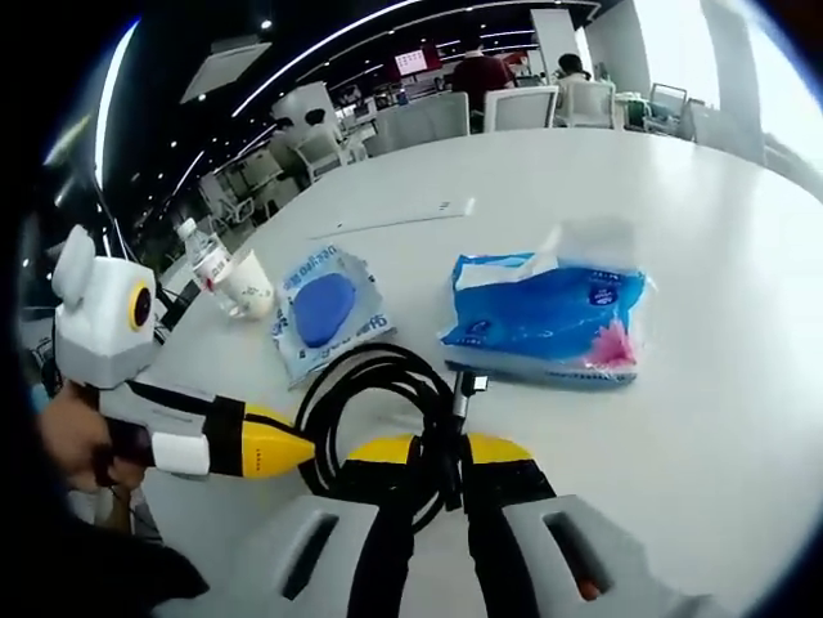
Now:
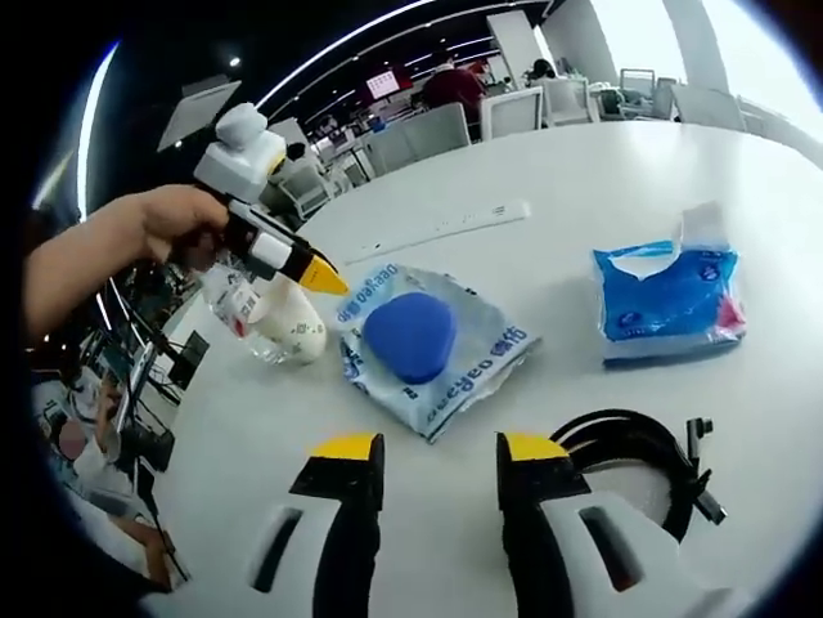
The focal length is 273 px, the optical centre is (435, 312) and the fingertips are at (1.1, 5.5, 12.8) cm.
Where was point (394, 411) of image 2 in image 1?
[288, 366]
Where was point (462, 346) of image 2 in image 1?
[348, 325]
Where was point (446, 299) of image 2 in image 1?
[356, 283]
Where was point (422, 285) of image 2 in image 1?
[346, 267]
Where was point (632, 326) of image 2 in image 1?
[472, 334]
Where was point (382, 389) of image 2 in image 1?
[288, 348]
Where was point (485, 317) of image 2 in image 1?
[369, 303]
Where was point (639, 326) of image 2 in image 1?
[479, 336]
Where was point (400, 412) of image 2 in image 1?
[290, 367]
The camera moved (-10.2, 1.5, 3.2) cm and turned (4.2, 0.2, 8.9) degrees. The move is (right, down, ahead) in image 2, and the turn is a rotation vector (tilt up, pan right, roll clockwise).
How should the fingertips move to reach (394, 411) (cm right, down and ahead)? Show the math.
Match in image 1: (288, 366)
Lens distortion: too large to triangulate
Depth ≈ 19.7 cm
Right of the camera ≈ -3.1 cm
Down from the camera ≈ 7.6 cm
Offset = (right, down, depth) - fingertips = (-3.1, 7.6, 19.7) - (1.1, 5.5, 12.8) = (-4.2, 2.1, 6.9) cm
Between the fingers? no
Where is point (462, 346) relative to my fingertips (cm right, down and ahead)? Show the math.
Match in image 1: (348, 325)
Lens distortion: small
With the camera's turn undone = (348, 325) rotated by (-4.2, -0.2, -8.9) degrees = (351, 359)
Disparity in x = 351 - 462 = -111 px
Pixels from centre = 351 - 435 = -84 px
Depth = (focal length × move right - pixels from centre × move ahead) / disparity = (273 × (-10.2) - (-84) × 3.2) / (-111) = (-2784.6 - (-268.8)) / (-111) = -2515.8 / (-111) = 22.7 cm
Right of the camera = (x - centre x) × depth / focal length = (462 - 435) × 22.7 / 273 = 2.2 cm
Down from the camera = (y - centre y) × depth / focal length = (346 - 312) × 22.7 / 273 = 2.8 cm
Offset = (right, down, depth) - fingertips = (2.2, 2.8, 22.7) - (1.1, 5.5, 12.8) = (1.1, -2.7, 9.9) cm
Between the fingers? no
